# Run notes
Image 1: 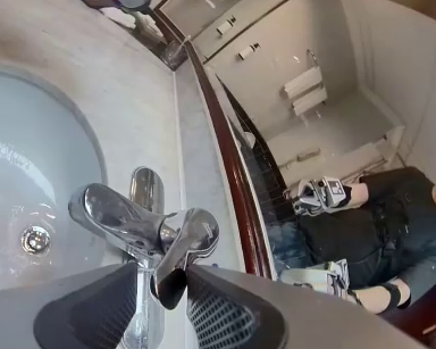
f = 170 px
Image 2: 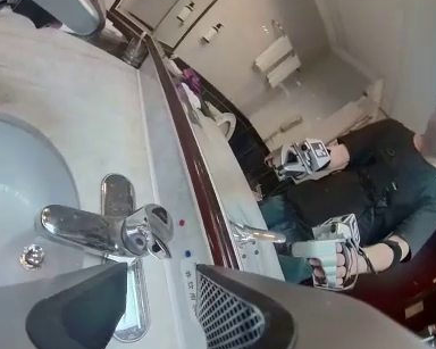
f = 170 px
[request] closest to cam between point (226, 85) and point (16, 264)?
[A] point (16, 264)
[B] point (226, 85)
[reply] A
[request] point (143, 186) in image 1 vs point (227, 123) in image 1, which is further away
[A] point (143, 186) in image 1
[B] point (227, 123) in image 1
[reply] B
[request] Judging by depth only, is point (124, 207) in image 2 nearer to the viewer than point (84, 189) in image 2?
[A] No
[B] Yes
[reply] A
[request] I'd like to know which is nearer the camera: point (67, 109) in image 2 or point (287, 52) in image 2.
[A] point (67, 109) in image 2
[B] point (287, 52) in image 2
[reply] A
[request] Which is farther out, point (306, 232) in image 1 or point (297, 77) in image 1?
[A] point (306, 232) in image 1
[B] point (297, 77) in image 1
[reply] B
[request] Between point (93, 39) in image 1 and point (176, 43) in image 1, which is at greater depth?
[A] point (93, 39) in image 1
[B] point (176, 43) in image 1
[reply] B
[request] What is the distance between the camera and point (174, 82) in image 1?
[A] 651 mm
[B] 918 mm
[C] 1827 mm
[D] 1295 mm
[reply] A
